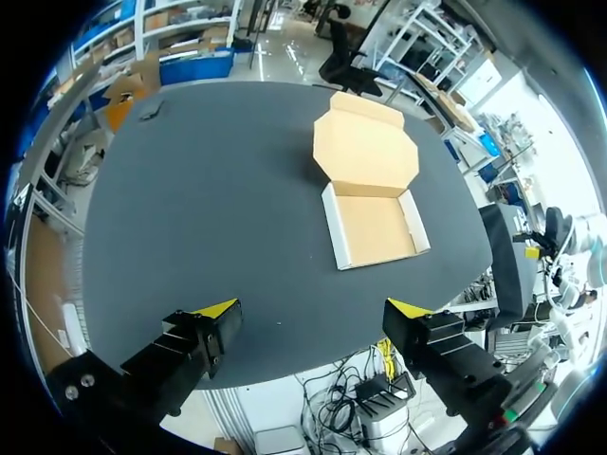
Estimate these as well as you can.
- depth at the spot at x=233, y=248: 28.7 centimetres
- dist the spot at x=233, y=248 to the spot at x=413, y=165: 40.8 centimetres
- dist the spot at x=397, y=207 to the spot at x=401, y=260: 12.4 centimetres
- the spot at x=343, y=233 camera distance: 31.0 centimetres
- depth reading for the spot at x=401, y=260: 37.9 centimetres
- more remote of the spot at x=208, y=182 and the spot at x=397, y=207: the spot at x=397, y=207
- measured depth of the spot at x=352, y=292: 32.2 centimetres
